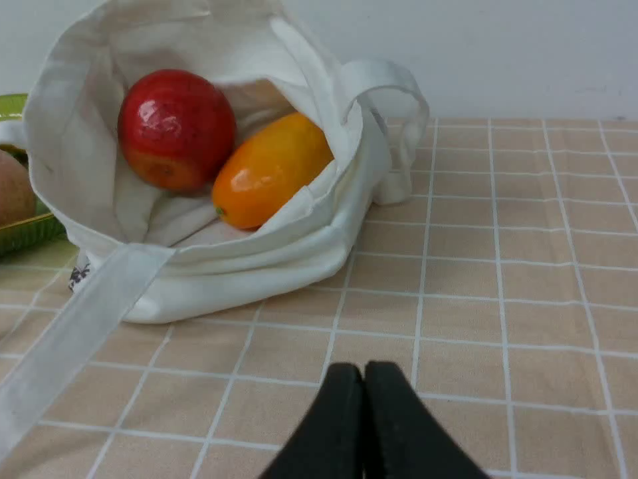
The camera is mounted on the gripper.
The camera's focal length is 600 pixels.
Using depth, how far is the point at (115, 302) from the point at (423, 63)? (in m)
Roughly 0.381 meters
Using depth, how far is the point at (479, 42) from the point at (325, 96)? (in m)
Roughly 0.221 meters
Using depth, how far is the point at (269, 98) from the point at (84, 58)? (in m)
Roughly 0.122 meters
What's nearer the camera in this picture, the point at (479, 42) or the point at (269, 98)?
The point at (269, 98)
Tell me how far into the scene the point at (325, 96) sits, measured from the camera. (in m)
Roughly 0.390 meters
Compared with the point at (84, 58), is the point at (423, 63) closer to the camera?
No
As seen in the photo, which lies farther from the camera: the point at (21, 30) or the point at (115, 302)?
The point at (21, 30)
